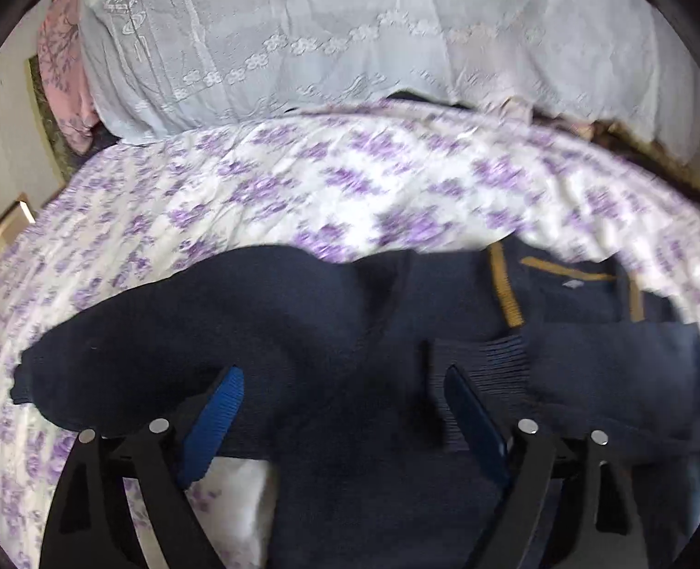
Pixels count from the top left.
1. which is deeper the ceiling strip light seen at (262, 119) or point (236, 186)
I can't find the ceiling strip light in this picture.
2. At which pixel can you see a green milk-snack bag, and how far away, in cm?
I don't see a green milk-snack bag.
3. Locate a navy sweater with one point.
(301, 341)
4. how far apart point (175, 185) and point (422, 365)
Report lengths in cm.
The distance separating point (175, 185) and point (422, 365) is roughly 38.5 cm.
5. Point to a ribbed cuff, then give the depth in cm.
(480, 364), 13.1 cm
